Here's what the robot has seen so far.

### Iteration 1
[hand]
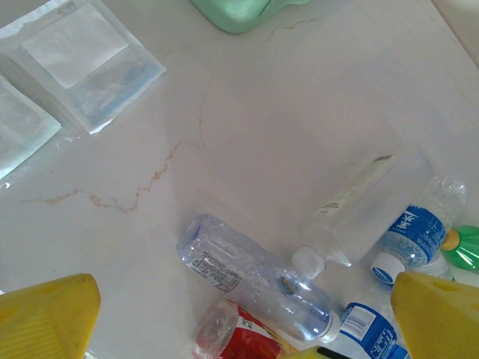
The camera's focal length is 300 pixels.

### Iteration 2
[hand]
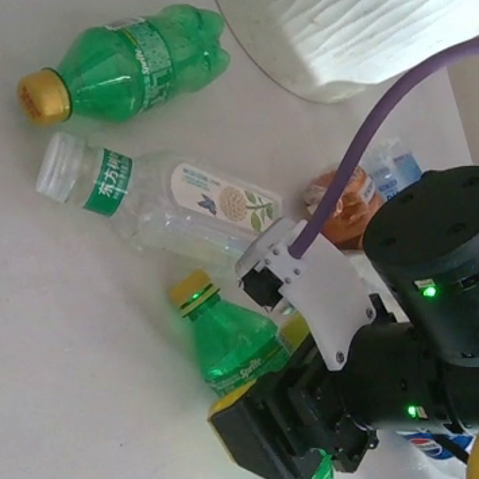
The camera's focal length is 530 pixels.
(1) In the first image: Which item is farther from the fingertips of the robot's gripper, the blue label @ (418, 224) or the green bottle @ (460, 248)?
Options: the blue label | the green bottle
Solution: the green bottle
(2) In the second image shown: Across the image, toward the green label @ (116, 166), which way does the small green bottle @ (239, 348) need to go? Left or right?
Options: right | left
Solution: left
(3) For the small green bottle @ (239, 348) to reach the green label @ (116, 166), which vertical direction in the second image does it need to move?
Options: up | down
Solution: up
